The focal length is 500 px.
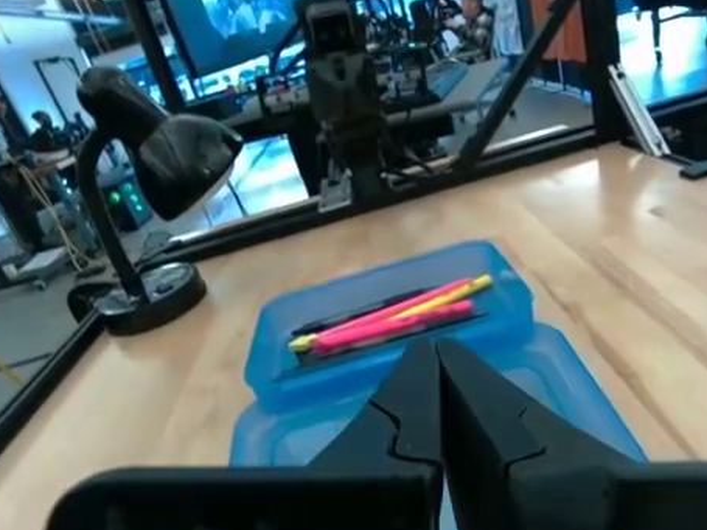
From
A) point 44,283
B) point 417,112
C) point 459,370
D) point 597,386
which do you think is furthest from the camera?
point 44,283

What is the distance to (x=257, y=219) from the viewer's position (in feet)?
2.84

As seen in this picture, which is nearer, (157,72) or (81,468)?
(81,468)

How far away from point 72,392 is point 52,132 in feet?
16.09

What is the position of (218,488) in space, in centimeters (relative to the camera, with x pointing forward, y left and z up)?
(3.6, 0.9, -1.6)

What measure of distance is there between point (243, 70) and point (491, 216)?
2.944ft

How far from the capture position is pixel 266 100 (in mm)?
1258

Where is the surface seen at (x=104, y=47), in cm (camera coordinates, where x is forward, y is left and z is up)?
(498.7, 240.5, 211.3)

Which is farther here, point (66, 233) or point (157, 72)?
point (66, 233)

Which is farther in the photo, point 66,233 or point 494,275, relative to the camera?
point 66,233

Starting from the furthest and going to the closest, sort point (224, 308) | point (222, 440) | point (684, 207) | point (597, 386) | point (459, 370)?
point (224, 308), point (684, 207), point (222, 440), point (597, 386), point (459, 370)

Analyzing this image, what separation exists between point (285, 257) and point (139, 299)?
0.646 ft

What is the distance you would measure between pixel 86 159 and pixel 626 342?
580mm

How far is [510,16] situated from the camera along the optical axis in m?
4.21

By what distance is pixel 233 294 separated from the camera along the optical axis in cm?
65.1

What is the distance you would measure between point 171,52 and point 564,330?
3.626 feet

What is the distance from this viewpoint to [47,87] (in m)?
4.76

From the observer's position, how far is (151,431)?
428 mm

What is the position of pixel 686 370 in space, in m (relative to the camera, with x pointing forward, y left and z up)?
(0.302, -0.209, -0.066)

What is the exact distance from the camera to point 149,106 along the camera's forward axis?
548mm

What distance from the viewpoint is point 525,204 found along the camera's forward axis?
626 millimetres

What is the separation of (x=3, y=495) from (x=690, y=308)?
0.55m

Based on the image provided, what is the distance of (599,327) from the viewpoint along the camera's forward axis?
368 millimetres
